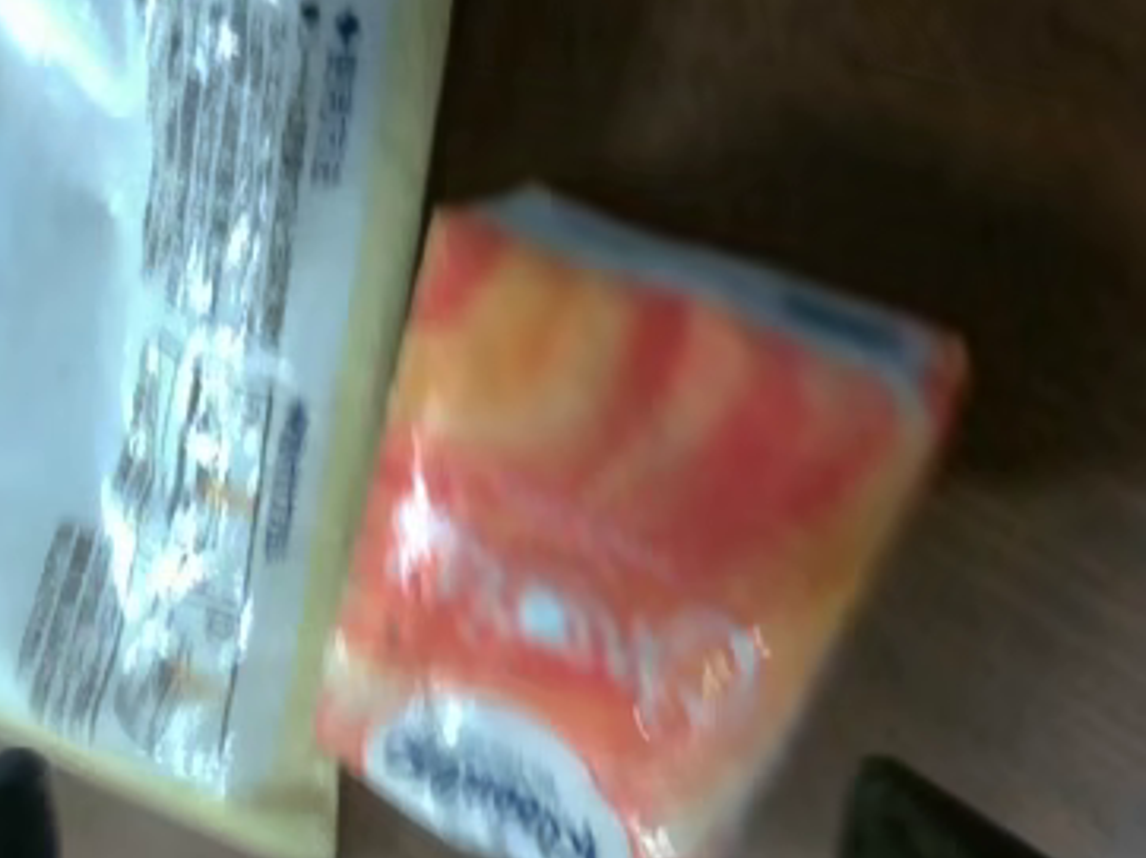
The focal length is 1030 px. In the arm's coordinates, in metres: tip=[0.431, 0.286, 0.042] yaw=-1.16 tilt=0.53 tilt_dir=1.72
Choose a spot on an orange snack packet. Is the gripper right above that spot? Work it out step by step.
Orange snack packet: at (672, 416)
Where the gripper would land: (531, 703)
Error right in the image ≈ 0.013 m
Error up in the image ≈ 0.035 m
Image right, in the arm's axes = (cos(yaw), sin(yaw)) = (cos(-1.16), sin(-1.16)) = (0.399, -0.917)
Image up, in the arm's axes = (-sin(yaw), cos(yaw)) = (0.917, 0.399)
Move = error right × image right + error up × image up = 0.013 × (0.399, -0.917) + 0.035 × (0.917, 0.399) = (0.037, 0.002) m
New position = tip + move = (0.431, 0.286) + (0.037, 0.002) = (0.468, 0.288) m
Length of the move = √(0.037² + 0.002²) = 0.037 m
Lined up (within 0.02 m)? 0.037 ≥ 0.02, so no
